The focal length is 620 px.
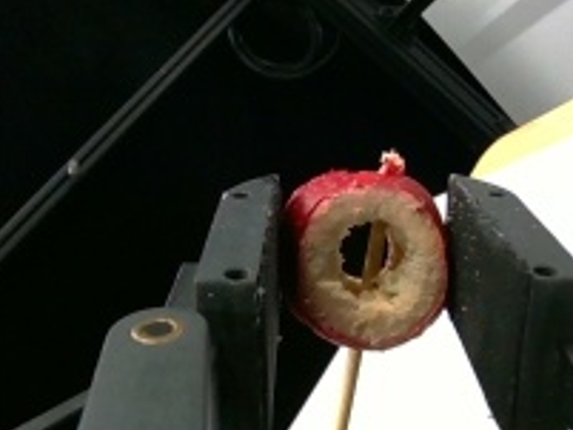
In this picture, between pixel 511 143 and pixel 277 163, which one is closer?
pixel 511 143

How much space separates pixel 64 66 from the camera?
1.341 m

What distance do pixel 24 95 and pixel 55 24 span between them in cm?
17.7

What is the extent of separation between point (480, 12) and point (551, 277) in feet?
5.541

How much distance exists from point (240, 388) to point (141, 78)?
1397 millimetres

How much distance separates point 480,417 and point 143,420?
27.3cm

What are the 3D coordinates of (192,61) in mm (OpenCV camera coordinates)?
(-215, -356, 1425)

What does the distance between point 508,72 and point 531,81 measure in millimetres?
66

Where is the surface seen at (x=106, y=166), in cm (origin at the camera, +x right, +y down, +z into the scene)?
(-38.0, -10.4, 133.2)

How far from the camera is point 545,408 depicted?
78 mm

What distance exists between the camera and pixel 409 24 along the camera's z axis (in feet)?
4.689

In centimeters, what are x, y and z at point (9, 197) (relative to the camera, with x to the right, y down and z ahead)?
(-55.3, -3.6, 126.5)

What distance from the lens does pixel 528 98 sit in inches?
66.22

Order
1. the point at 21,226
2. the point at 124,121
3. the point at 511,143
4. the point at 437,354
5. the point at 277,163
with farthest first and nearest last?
the point at 277,163 → the point at 124,121 → the point at 21,226 → the point at 511,143 → the point at 437,354

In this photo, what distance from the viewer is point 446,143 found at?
157.3 cm

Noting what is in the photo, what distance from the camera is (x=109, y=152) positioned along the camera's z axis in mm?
1328

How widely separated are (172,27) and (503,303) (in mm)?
1467

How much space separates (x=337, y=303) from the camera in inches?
4.30

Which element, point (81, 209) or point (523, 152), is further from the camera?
point (81, 209)

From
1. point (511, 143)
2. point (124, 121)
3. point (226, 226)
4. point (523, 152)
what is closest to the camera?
point (226, 226)

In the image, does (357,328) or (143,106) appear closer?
(357,328)

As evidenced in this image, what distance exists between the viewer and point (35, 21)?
1333mm

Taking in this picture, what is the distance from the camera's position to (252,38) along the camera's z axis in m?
1.510
